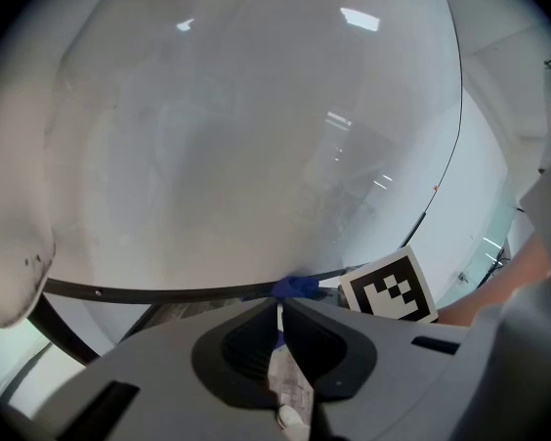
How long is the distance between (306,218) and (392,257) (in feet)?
0.295

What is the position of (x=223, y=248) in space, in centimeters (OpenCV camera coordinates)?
(-4.5, 2.4, 12.1)

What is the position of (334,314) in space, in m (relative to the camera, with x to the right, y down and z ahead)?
(0.033, 0.053, 0.070)

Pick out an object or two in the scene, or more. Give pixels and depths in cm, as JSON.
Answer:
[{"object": "cloth", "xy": [295, 287], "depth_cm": 17.2}]

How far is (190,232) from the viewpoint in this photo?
0.100 metres

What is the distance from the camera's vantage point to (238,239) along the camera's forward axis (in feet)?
0.407

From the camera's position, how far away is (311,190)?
137 mm

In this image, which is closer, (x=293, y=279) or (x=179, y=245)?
(x=179, y=245)

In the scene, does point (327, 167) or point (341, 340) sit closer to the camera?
point (341, 340)

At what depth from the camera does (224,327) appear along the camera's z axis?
0.206ft

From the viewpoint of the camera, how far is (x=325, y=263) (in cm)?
24.0

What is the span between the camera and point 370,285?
0.095 metres

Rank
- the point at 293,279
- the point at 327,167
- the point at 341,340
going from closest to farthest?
the point at 341,340
the point at 327,167
the point at 293,279

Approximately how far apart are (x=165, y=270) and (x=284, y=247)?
11.7 centimetres

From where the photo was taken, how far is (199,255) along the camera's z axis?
11.2cm

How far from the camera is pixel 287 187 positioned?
12.2 cm

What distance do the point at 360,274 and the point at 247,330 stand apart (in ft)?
0.298

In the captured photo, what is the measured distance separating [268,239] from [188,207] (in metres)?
0.077
